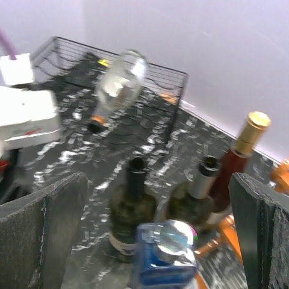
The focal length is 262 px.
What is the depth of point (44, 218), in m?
0.098
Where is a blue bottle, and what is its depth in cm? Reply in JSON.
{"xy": [170, 256], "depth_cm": 24.2}
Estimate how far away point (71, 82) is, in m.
0.808
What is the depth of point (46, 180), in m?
0.591
